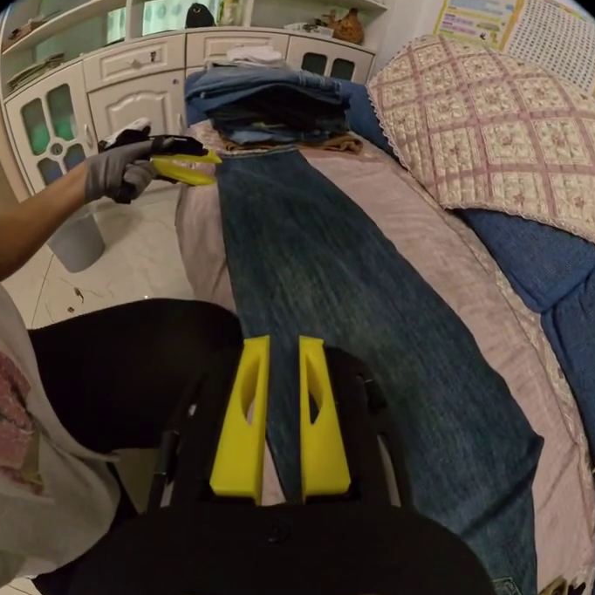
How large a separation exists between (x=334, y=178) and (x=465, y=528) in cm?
93.5

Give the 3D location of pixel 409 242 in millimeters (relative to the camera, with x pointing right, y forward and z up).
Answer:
(298, 621, 153)

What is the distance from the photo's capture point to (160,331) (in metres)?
0.323

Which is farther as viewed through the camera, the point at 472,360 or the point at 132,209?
the point at 132,209

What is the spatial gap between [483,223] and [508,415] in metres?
0.648

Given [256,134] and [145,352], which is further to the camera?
[256,134]

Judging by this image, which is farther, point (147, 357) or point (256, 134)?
point (256, 134)

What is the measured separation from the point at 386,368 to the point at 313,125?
96.9 cm

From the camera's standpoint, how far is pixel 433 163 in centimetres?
81.4

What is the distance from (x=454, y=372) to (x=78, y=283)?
6.700 ft

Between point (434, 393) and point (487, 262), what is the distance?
1.935 feet

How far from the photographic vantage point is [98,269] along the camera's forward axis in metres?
1.399

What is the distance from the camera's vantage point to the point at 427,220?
0.726 meters

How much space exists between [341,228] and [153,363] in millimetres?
482

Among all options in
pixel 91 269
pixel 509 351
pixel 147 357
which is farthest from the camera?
pixel 91 269

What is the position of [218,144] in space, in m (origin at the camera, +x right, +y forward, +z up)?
(-0.301, 0.859, 0.615)

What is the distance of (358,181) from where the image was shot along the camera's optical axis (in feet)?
2.579

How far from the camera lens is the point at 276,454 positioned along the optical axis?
0.916 feet

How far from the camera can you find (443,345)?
0.417 m

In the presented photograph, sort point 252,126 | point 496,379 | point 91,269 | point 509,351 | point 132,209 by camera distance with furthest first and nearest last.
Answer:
point 132,209
point 91,269
point 252,126
point 509,351
point 496,379

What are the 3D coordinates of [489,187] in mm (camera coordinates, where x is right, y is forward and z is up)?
(632, 641, 395)

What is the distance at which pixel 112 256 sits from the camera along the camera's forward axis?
4.830ft

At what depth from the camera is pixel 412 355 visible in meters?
0.394
